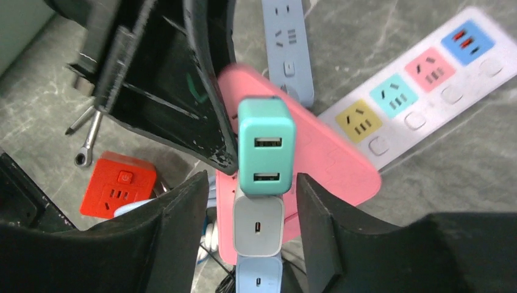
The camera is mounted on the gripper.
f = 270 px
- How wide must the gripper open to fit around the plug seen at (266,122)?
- 2.5 cm
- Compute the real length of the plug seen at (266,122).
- 4.9 cm
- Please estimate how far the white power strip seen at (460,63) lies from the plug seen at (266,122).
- 23.9 cm
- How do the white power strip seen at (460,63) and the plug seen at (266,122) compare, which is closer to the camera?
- the plug
